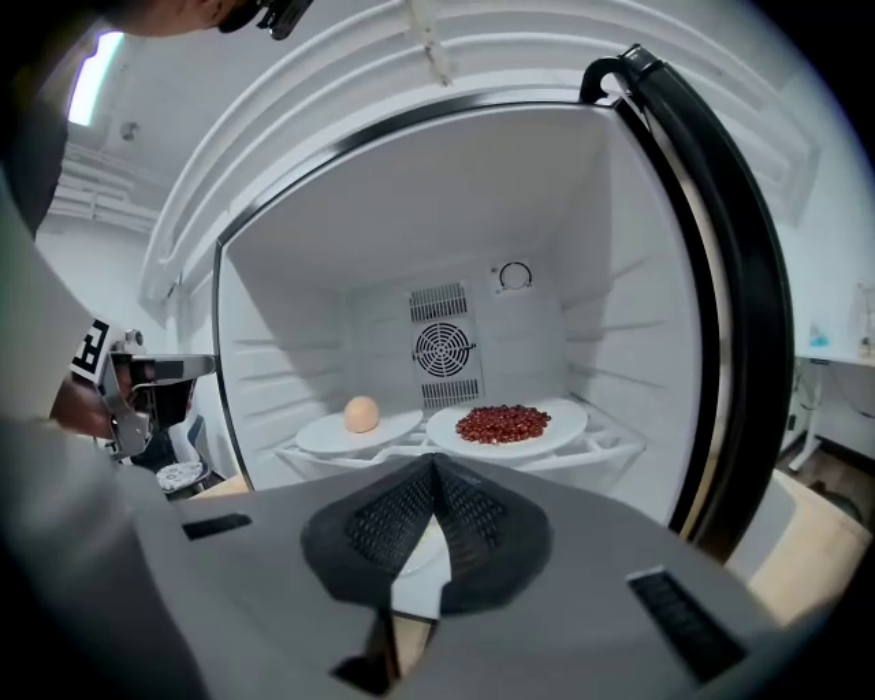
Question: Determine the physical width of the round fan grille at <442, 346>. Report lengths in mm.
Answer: 83 mm.

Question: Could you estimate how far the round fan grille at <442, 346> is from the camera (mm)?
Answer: 309 mm.

